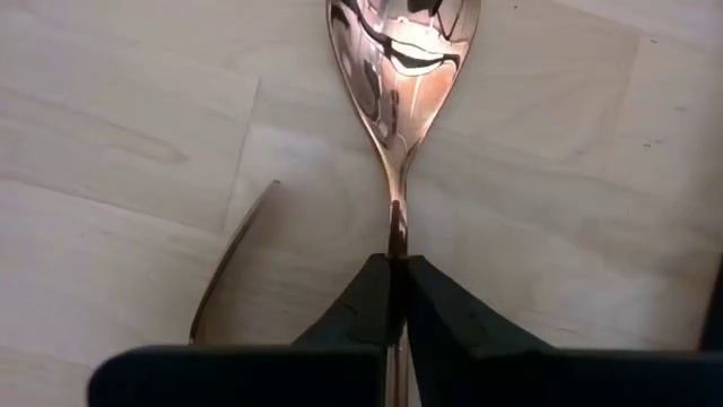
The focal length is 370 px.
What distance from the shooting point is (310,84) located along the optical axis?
0.091 meters

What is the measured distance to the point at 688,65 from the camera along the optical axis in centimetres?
9.7

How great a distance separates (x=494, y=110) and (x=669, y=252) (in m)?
0.064

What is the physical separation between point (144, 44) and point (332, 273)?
0.237 feet

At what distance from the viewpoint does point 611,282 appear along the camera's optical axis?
0.100 m

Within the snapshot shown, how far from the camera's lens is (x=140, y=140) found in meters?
0.089

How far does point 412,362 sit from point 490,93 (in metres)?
0.074

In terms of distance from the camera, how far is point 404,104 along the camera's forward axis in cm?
9.2

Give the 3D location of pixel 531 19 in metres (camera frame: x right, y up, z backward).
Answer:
(0.043, 0.048, -0.093)

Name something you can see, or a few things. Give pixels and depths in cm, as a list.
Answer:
- copper spoon (402, 68): 9.2 cm
- table (102, 170): 8.8 cm

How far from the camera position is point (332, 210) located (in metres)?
0.093

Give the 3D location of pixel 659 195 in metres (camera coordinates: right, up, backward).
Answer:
(0.081, 0.003, -0.099)

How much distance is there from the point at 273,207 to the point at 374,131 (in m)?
0.032

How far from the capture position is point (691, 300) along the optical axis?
0.102 m

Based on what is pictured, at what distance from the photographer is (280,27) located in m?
0.089
